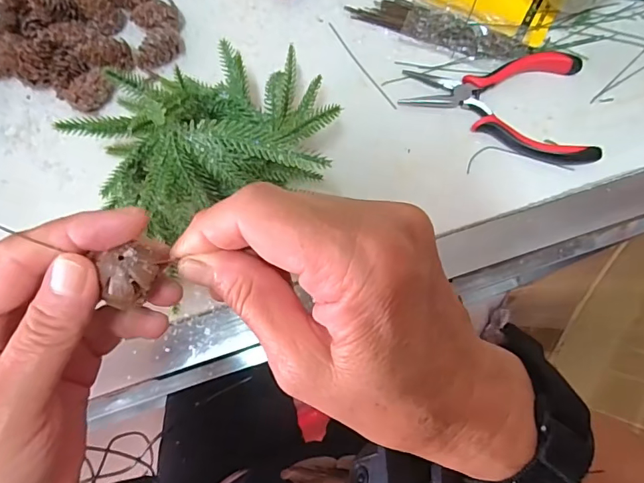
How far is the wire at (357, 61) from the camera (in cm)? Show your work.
Edges: (327, 24), (395, 109)
True size across the line of sight ≈ 8.2 cm
Apparent size = √((395 − 327)² + (109 − 24)²) = 109 px
Focal length ≈ 460 px
Distance from the camera = focal length × true size ÷ apparent size = 460 × 8.2 ÷ 109 = 34.6 cm
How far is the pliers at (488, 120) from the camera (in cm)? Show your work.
Edges: (411, 78), (577, 56)
True size across the line of sight ≈ 12.0 cm
Apparent size = √((577 − 411)² + (78 − 56)²) = 167 px
Distance from the camera = focal length × true size ÷ apparent size = 460 × 12.0 ÷ 167 = 33.1 cm
